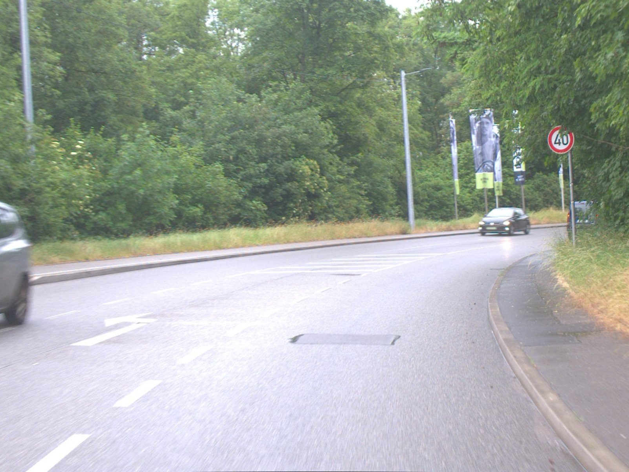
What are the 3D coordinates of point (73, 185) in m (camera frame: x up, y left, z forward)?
(1.62, 7.69, 42.93)

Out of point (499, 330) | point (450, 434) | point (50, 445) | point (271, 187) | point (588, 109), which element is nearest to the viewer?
point (50, 445)

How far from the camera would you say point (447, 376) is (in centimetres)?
1284

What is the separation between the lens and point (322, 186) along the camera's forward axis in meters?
67.0

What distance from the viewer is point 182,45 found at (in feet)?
251

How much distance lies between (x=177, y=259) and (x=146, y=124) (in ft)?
95.7

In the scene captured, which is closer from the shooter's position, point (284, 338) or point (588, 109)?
point (284, 338)

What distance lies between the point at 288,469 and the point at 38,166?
105ft

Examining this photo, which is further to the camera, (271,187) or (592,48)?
(271,187)

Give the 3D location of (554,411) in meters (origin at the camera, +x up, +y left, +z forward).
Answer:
(-1.31, -1.80, 10.17)

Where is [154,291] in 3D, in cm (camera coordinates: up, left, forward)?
(-103, 298, 2503)

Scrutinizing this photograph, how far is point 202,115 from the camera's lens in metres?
70.1

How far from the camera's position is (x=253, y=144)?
6393 cm

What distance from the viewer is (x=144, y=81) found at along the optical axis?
61368mm

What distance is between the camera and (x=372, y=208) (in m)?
76.5

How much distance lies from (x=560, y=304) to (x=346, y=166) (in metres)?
54.2

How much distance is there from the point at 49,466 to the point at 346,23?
7084 cm

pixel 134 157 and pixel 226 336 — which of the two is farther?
pixel 134 157

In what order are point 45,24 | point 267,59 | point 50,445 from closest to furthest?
1. point 50,445
2. point 45,24
3. point 267,59

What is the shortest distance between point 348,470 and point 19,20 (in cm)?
4320

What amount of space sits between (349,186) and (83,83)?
1730cm

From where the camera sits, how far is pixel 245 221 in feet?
208

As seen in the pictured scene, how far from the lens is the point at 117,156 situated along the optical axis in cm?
5557
